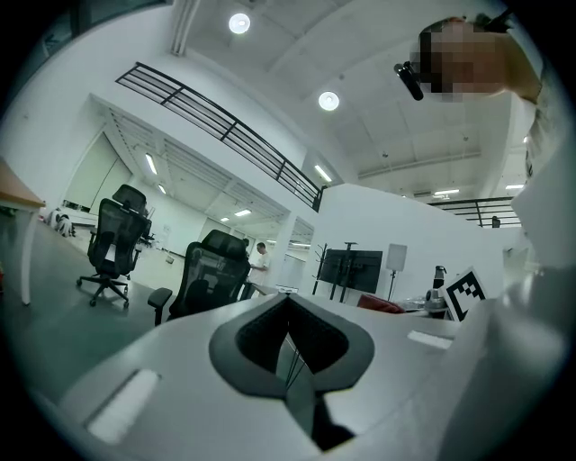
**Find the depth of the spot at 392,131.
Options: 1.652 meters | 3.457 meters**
3.457 meters

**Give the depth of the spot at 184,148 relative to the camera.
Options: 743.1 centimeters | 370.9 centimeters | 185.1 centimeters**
185.1 centimeters

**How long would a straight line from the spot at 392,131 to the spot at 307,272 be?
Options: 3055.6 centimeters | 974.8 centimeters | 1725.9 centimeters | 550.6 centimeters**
550.6 centimeters

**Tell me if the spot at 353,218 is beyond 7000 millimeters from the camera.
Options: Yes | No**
No

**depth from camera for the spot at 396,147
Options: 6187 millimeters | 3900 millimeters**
3900 millimeters

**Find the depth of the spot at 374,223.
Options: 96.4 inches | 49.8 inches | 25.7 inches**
96.4 inches

